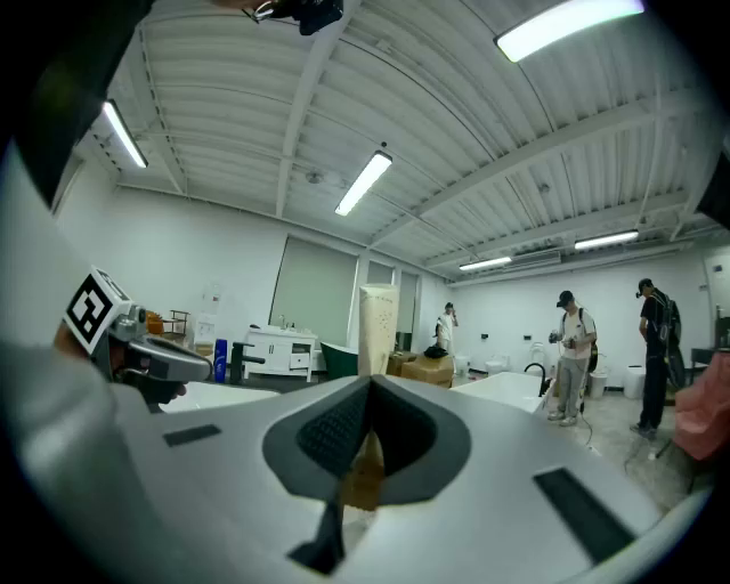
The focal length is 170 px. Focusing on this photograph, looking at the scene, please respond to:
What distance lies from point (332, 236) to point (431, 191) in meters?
2.252

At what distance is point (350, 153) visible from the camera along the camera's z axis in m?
1.692

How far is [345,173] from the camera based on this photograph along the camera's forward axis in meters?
2.022

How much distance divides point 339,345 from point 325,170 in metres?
3.122

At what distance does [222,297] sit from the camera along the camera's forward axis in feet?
7.782

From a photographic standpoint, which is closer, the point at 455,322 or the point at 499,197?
the point at 499,197

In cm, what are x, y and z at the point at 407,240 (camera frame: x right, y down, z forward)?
(80.6, -109.6, 364.2)

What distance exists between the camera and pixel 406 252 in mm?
4278

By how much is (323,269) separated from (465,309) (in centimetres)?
423.8

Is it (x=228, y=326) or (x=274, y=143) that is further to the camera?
(x=228, y=326)

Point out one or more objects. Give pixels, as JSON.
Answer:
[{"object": "tube", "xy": [375, 326]}]

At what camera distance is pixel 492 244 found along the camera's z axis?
9.898ft

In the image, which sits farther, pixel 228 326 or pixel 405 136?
pixel 228 326

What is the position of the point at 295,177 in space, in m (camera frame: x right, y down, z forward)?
(-1.088, -1.634, 2.111)

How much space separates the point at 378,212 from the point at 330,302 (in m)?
2.009

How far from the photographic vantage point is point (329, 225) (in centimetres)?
329.1

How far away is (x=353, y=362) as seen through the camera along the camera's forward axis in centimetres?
278.5

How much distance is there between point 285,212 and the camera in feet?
9.361
